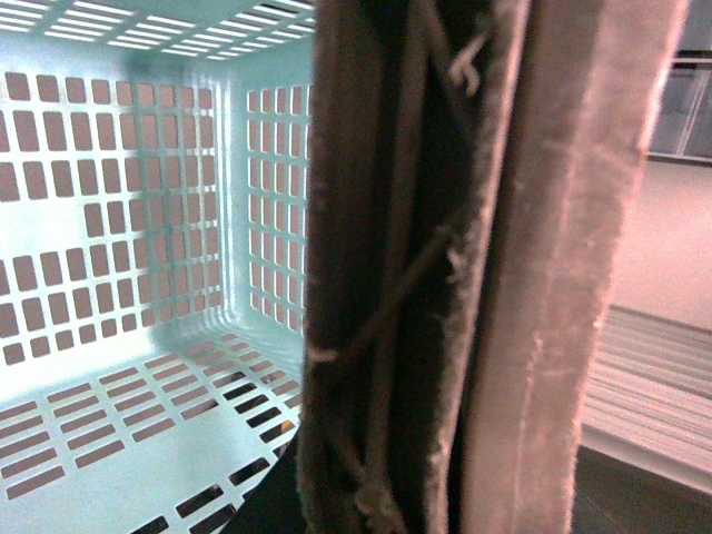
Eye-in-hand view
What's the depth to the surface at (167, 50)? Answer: 25.9 centimeters
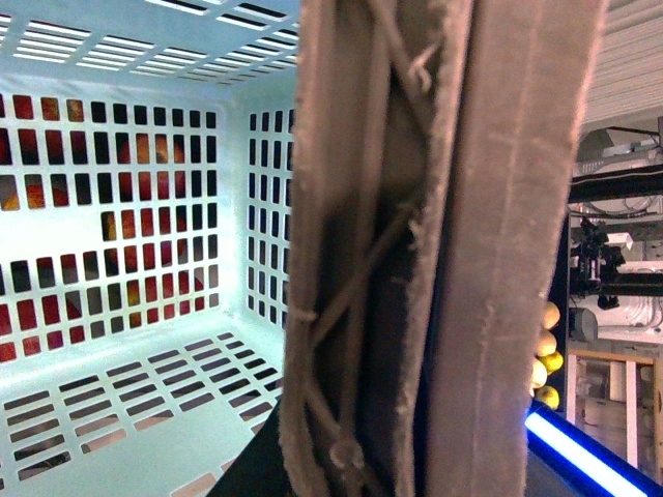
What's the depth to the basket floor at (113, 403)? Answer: 27.4 centimeters
